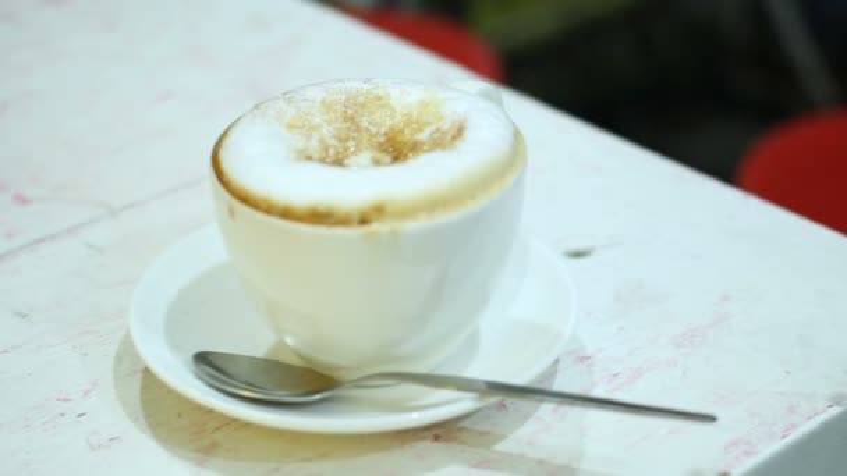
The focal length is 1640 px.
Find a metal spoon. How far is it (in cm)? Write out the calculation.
Pixel: (322, 384)
Opposite edges: (197, 372), (715, 418)
Apparent size = √((715 − 197)² + (418 − 372)²) = 520 px
Physical size ≈ 16.3 cm
Depth = focal length × physical size / apparent size = 1640 × 16.3 / 520 = 51.4 cm
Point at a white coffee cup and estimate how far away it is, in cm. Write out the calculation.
Pixel: (375, 273)
Opposite edges: (244, 287), (506, 256)
Apparent size = √((506 − 244)² + (287 − 256)²) = 264 px
Physical size ≈ 8.0 cm
Depth = focal length × physical size / apparent size = 1640 × 8.0 / 264 = 49.7 cm
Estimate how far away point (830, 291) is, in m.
0.58
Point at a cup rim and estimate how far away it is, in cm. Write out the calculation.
Pixel: (379, 224)
Opposite edges: (218, 191), (521, 180)
Apparent size = √((521 − 218)² + (191 − 180)²) = 303 px
Physical size ≈ 8.9 cm
Depth = focal length × physical size / apparent size = 1640 × 8.9 / 303 = 48.2 cm
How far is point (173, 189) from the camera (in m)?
0.67
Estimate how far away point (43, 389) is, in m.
0.54
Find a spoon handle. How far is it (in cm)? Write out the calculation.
Pixel: (538, 394)
Opposite edges: (360, 380), (716, 419)
Apparent size = √((716 − 360)² + (419 − 380)²) = 358 px
Physical size ≈ 10.9 cm
Depth = focal length × physical size / apparent size = 1640 × 10.9 / 358 = 49.9 cm
